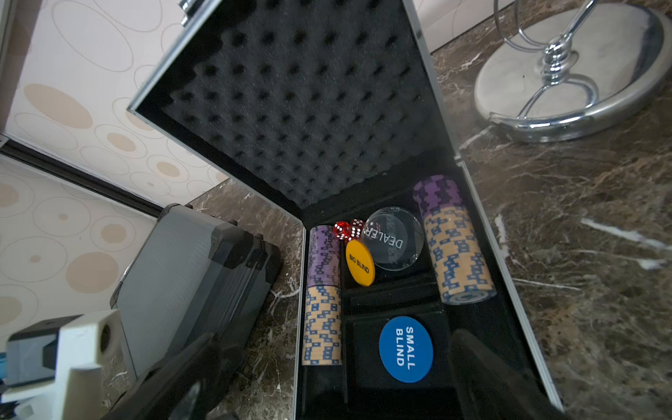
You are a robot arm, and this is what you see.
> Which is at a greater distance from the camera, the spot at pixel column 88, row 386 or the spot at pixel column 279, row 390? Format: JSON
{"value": "spot at pixel column 279, row 390"}
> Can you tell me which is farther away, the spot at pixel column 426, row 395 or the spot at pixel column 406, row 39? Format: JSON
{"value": "spot at pixel column 426, row 395"}
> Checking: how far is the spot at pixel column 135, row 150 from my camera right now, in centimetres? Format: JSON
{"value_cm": 61.2}
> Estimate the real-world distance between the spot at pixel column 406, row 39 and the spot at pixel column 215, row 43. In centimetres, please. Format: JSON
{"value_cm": 13.1}
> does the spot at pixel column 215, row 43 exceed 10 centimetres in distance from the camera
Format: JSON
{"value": true}
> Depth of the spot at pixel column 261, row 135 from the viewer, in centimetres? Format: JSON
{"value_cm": 22.7}
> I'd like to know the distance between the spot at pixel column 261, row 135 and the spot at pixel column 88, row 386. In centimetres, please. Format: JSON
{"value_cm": 21.4}
